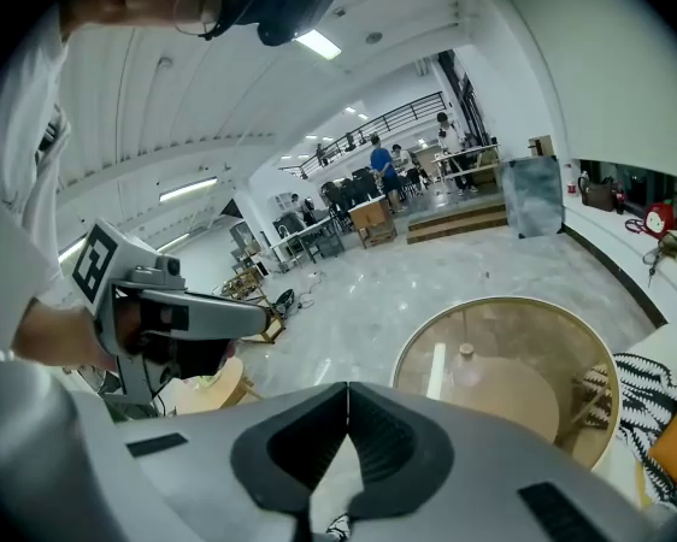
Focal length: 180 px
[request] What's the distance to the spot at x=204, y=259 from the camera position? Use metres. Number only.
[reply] 5.06
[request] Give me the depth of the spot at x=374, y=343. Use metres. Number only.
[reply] 1.18
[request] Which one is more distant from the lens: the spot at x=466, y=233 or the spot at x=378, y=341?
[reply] spot at x=466, y=233
